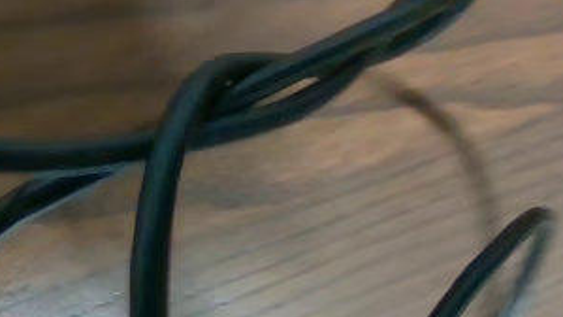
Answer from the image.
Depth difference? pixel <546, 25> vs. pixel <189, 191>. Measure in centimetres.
4.6
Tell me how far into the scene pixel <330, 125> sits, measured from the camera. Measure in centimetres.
17.3
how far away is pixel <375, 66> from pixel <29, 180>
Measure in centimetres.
9.9
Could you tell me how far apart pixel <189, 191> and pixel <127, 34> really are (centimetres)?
4.2
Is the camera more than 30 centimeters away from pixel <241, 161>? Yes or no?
No.
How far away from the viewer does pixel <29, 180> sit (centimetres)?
14.2
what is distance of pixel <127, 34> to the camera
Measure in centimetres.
15.2
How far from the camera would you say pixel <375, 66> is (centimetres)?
17.9
